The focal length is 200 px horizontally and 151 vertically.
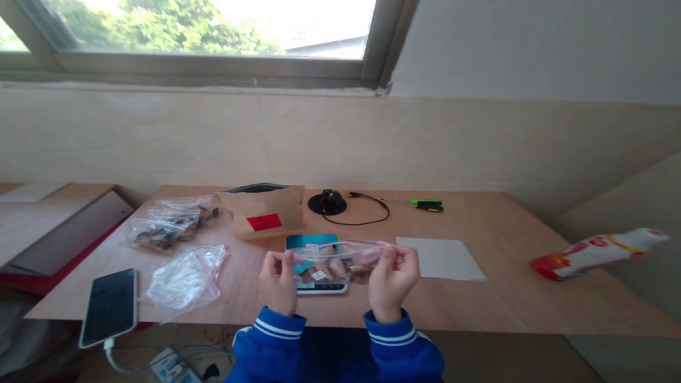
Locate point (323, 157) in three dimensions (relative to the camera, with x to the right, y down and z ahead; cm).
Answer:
(-5.6, -13.8, 64.3)

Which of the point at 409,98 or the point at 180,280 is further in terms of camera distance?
the point at 409,98

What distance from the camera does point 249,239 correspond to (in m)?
0.48

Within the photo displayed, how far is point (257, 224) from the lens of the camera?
1.398 ft

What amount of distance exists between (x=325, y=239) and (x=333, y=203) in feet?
0.61

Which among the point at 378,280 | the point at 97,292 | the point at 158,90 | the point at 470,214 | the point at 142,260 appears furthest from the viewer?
the point at 470,214

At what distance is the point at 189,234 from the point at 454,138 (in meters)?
0.78

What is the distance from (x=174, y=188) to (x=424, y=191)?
0.87 m

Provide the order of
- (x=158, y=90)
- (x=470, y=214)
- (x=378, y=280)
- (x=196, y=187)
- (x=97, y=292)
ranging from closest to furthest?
(x=378, y=280), (x=97, y=292), (x=158, y=90), (x=196, y=187), (x=470, y=214)

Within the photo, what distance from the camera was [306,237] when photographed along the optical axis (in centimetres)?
50.1

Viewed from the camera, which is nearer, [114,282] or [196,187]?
[114,282]

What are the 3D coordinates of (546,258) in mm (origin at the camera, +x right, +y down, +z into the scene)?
(453, 204, 531)

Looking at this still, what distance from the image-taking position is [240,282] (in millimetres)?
395

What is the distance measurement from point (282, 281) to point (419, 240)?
0.42 metres

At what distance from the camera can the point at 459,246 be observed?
57.8 cm

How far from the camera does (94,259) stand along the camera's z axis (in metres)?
0.37

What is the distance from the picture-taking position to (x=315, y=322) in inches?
14.32

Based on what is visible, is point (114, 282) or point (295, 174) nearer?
point (114, 282)

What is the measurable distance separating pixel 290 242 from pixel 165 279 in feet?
0.92

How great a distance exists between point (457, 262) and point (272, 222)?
0.46 meters

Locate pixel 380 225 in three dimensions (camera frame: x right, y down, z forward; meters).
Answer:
(0.111, 0.133, 0.611)

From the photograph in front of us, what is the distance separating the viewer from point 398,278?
271 millimetres

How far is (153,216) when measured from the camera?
0.48 meters
